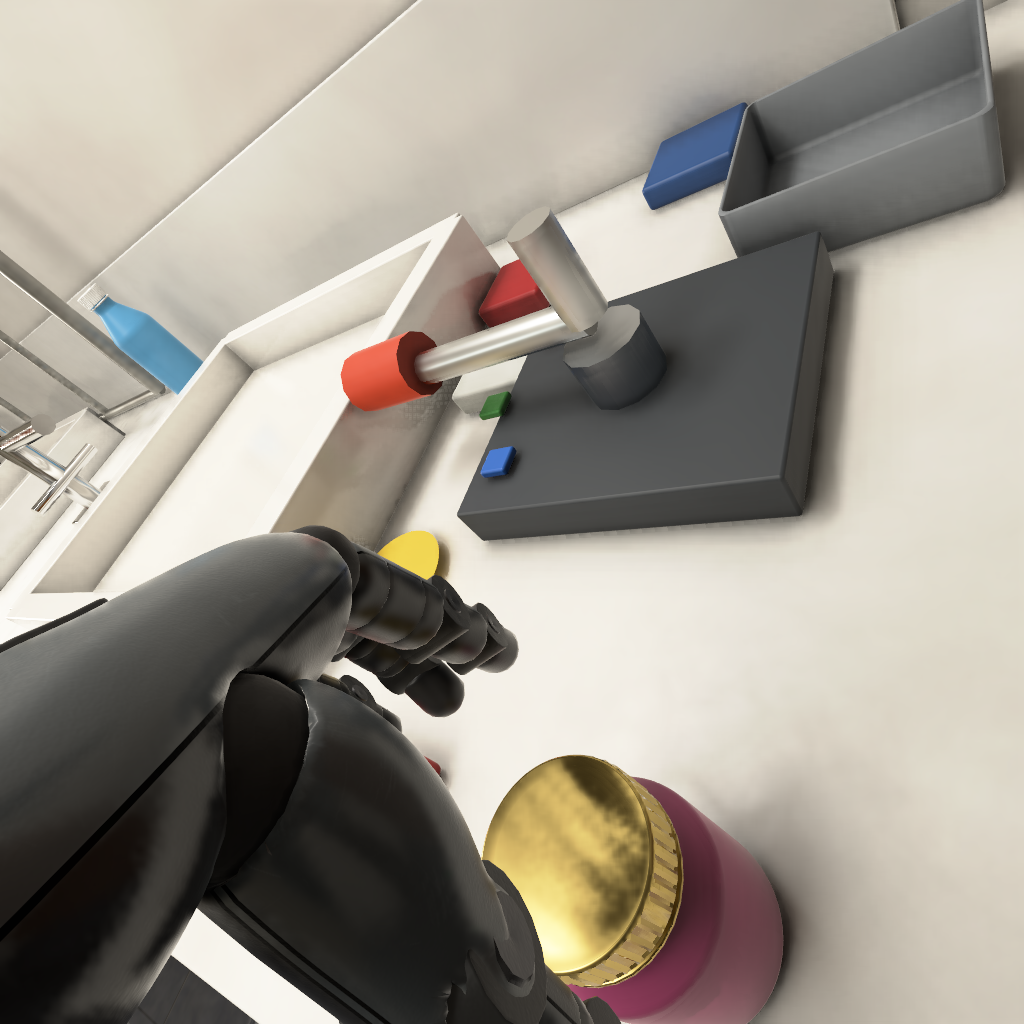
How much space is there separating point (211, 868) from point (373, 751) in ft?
0.07

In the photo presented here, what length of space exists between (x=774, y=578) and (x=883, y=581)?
43 millimetres

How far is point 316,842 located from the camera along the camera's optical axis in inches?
3.03

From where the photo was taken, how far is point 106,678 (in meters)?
0.07

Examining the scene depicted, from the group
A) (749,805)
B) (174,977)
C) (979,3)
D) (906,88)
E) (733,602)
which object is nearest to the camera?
(749,805)

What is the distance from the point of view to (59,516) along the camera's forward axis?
1.19 meters

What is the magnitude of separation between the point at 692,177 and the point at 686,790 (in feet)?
1.56

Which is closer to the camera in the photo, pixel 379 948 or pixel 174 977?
pixel 379 948

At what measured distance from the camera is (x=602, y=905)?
163 millimetres

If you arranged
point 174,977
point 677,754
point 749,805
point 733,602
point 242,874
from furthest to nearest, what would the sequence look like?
point 174,977 → point 733,602 → point 677,754 → point 749,805 → point 242,874

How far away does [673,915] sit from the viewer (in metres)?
0.17

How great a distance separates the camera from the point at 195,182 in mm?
835

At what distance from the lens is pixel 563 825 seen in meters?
0.18

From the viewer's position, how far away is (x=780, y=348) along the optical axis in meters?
0.34

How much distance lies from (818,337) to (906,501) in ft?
0.37

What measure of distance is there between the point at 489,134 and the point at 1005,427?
549 mm

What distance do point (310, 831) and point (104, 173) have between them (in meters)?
1.07

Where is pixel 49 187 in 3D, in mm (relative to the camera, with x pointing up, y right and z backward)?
(457, -652, -931)

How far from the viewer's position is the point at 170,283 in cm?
100.5

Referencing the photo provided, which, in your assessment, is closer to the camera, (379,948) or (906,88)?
(379,948)

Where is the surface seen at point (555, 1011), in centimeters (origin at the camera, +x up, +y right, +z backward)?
(-7.6, 0.7, -10.0)

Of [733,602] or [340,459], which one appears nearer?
[733,602]

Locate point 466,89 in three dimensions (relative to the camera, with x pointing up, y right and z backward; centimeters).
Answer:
(39.5, -4.3, -61.8)
